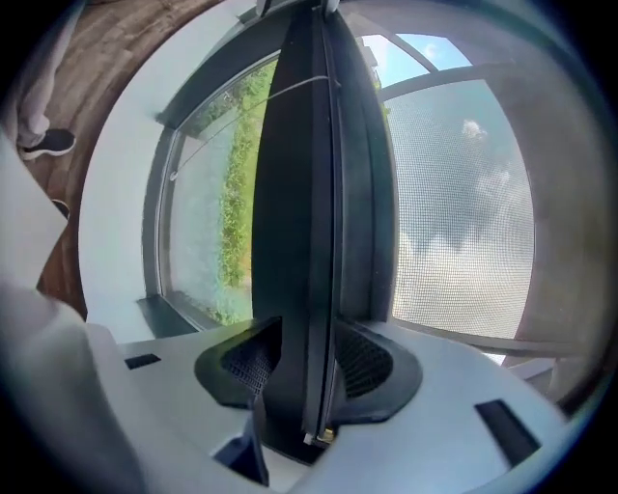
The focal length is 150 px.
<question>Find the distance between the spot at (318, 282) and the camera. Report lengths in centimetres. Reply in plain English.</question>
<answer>Roughly 10.5 cm from the viewpoint.</answer>
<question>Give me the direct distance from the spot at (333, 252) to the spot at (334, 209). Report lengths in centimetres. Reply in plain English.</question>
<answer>roughly 3.2 cm</answer>
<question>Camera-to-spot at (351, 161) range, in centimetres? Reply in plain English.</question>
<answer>The camera is 10.9 cm from the spot at (351, 161).</answer>
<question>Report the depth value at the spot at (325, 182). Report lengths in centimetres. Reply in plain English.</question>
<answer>Close to 10.5 cm.</answer>
